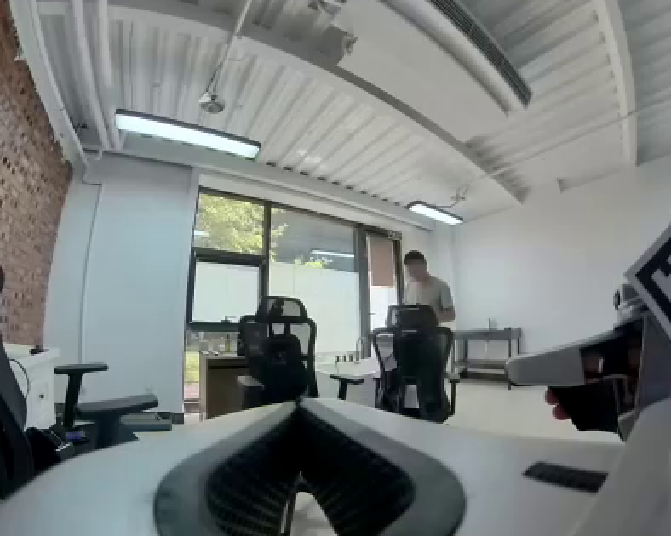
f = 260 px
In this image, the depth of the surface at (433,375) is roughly 1.6 m.
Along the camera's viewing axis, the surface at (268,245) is 3.3 m out.
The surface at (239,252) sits 3.0 m from the camera.
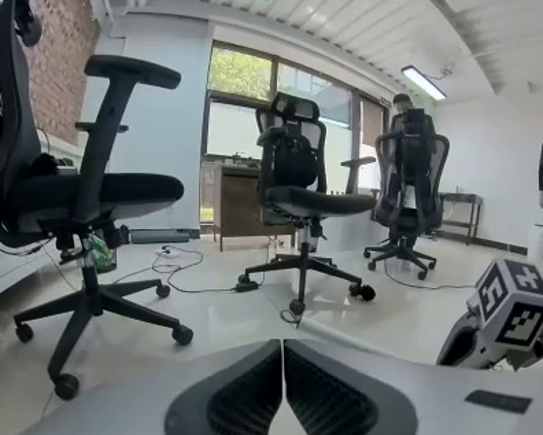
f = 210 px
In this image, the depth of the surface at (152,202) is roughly 0.5 m.
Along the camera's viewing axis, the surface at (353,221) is 2.1 m out.
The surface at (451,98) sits 3.1 m from the camera.
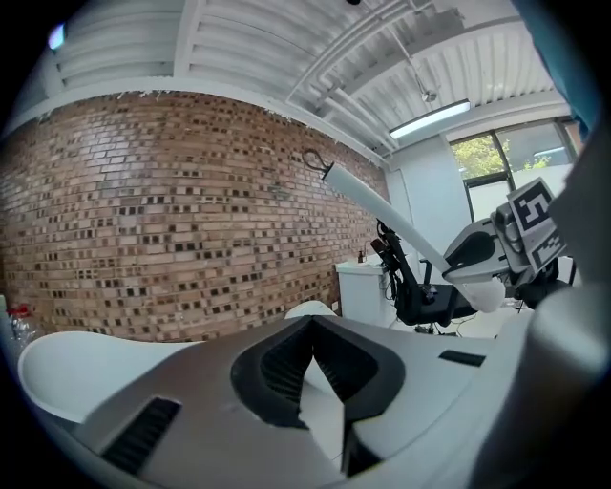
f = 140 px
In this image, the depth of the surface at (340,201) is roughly 1.7 m.
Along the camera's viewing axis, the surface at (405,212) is 2.5 m out.
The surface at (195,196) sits 0.8 m from the camera.
